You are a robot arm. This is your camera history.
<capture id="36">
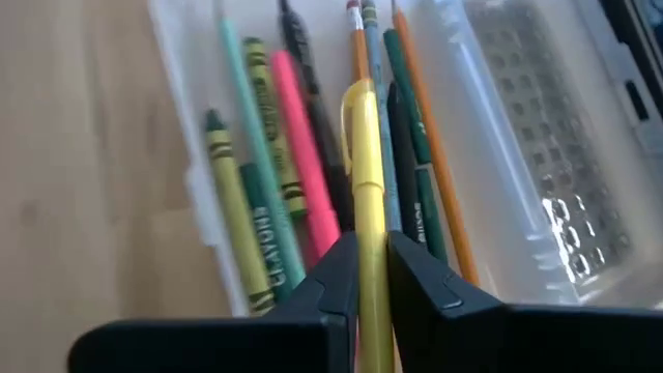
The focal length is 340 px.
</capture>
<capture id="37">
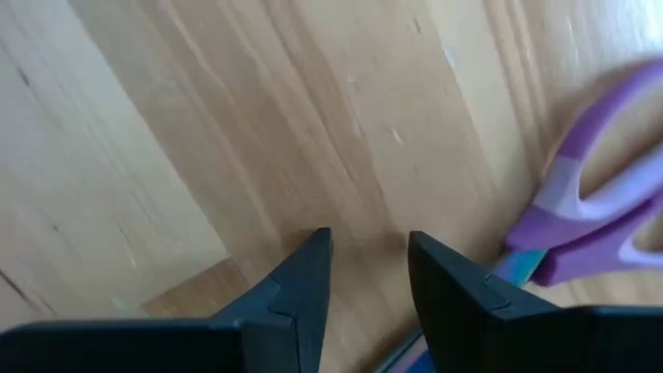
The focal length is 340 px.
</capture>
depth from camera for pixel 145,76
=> about 8 cm
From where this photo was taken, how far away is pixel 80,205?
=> about 9 cm
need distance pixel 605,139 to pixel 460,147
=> about 6 cm
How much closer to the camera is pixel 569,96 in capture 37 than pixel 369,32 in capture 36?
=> 7 cm
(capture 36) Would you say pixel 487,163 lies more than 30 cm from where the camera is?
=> no
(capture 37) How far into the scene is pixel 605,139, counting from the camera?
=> about 12 cm
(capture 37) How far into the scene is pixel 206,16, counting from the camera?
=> about 8 cm
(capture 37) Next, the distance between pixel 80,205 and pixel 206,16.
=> about 6 cm
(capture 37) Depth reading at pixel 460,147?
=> about 10 cm
